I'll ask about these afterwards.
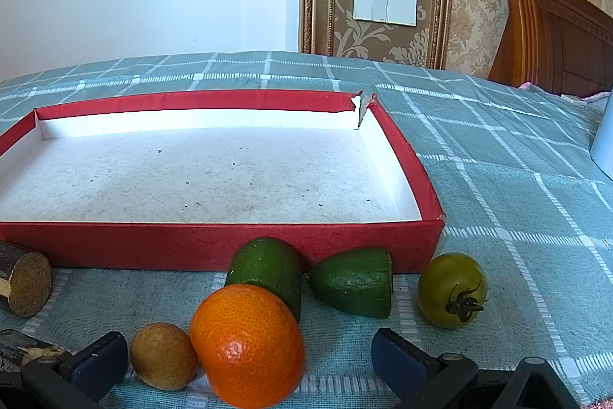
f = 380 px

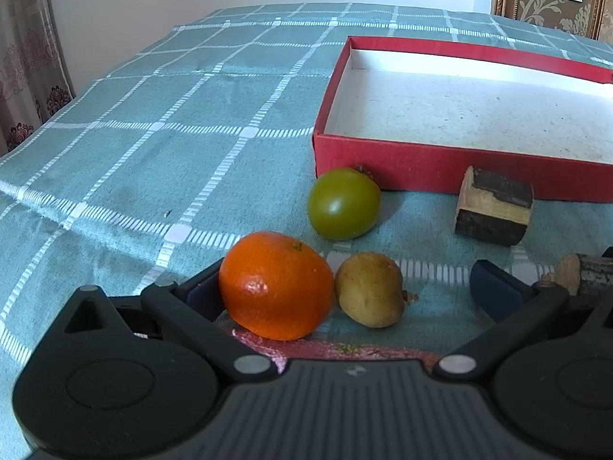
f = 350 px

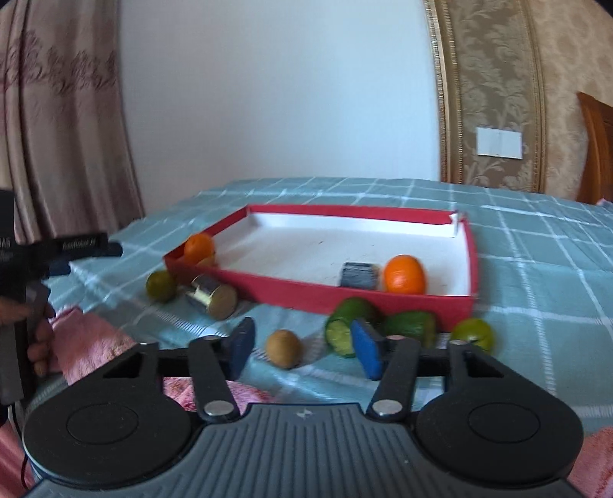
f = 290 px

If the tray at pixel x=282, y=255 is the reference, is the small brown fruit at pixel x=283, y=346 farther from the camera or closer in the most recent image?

closer

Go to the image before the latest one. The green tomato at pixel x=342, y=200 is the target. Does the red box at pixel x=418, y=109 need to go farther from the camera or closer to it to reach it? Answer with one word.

closer

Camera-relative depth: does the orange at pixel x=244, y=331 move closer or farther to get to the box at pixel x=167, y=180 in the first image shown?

farther

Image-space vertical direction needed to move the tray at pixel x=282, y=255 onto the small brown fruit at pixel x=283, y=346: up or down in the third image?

down

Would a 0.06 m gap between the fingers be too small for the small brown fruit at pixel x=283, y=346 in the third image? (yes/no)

no

